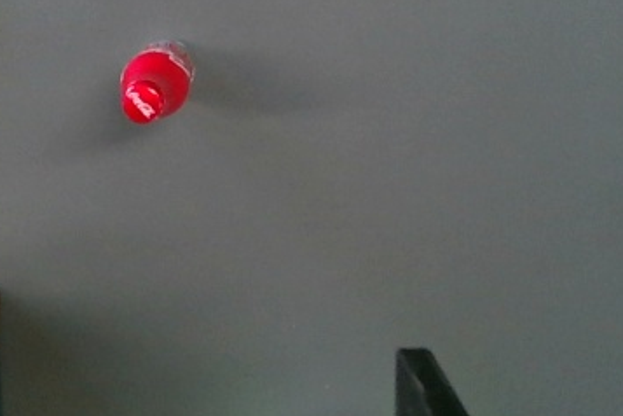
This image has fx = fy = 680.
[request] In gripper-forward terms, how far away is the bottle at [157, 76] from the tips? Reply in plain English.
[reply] Still 35.8 centimeters.
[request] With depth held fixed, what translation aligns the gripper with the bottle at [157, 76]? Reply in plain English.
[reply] You'd go 4.8 centimeters to the left and 4.9 centimeters up.
